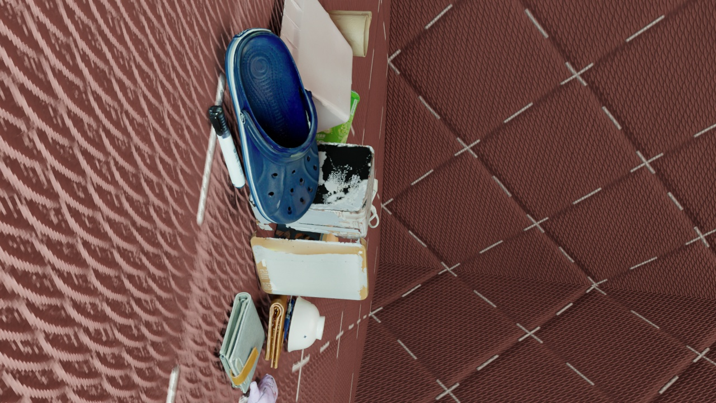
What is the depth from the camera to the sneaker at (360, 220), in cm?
97.6
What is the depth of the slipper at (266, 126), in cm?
64.5
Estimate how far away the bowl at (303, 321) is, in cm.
109.4
